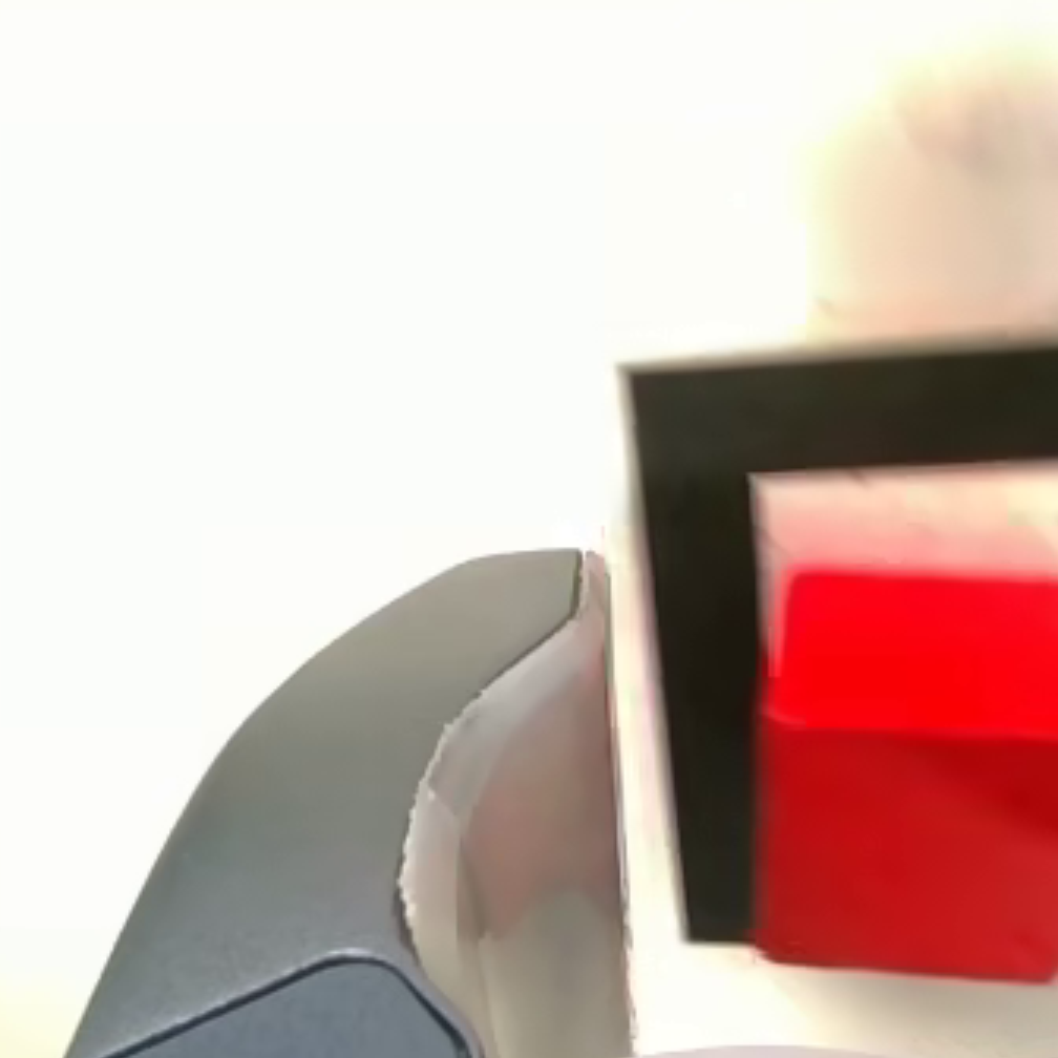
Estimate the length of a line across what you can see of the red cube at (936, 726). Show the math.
Physical span ≈ 5.5 cm
Endpoints: (924, 972), (944, 576)
Apparent span = √((944 − 924)² + (972 − 576)²) = 397 px
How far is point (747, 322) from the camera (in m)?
0.162
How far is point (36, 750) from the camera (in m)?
0.225
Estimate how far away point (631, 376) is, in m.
0.169
